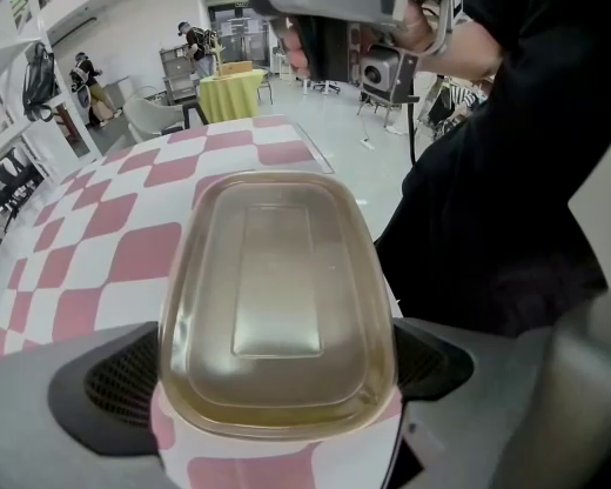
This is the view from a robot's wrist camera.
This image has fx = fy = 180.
**distance from camera to the surface at <214, 106>?
[A] 494.8 centimeters [B] 52.8 centimeters [C] 111.3 centimeters [D] 234.7 centimeters**
C

**I'd like the distance from the camera to the surface at <304, 124>.
[A] 124.4 centimeters [B] 194.4 centimeters**
B

**Let me know how far beyond the surface at <394, 342> the surface at <391, 115> sits along the viewing direction.
[A] 212.4 centimeters [B] 341.6 centimeters**
A

**What is the depth value of the surface at <163, 122>?
[A] 78.2 centimeters [B] 159.1 centimeters [C] 18.9 centimeters [D] 38.5 centimeters**
A

**Distance between the container seen at <274, 293> and the surface at <234, 188> please
[A] 5.5 centimeters [B] 2.0 centimeters [C] 3.3 centimeters [D] 9.1 centimeters**
D

**What's the distance from my viewpoint to the container seen at <274, 293>?
[A] 10.9 centimeters [B] 5.3 centimeters**
A

**What's the camera depth reading for the surface at <234, 188>?
[A] 13.4 centimeters [B] 6.4 centimeters**
A

**depth of the surface at <135, 161>
[A] 12.3 centimeters [B] 22.2 centimeters [C] 40.1 centimeters**
B

